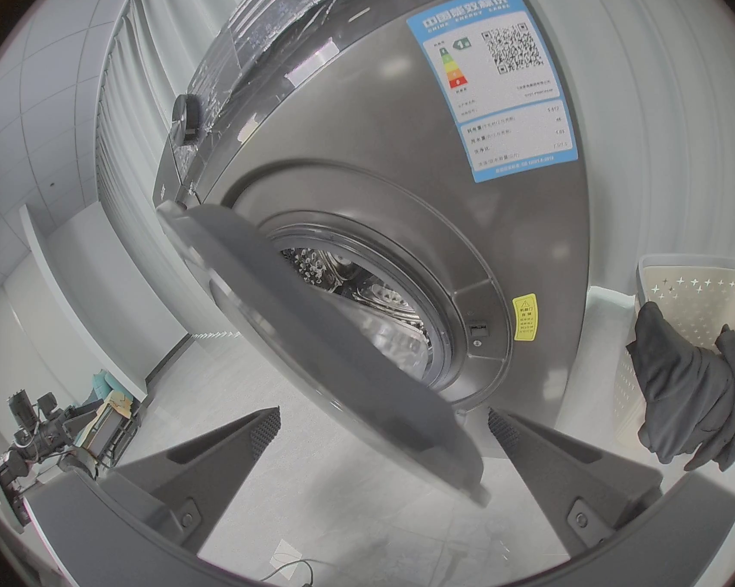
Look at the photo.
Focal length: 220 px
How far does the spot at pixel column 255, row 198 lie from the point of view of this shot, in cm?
about 21.8 cm
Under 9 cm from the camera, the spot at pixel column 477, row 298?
no
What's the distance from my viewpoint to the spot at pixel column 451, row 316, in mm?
about 214 mm
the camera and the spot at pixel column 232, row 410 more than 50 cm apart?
yes
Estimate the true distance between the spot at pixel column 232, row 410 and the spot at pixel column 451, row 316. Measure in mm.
about 1391 mm
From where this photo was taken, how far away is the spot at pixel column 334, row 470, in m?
about 0.587 m
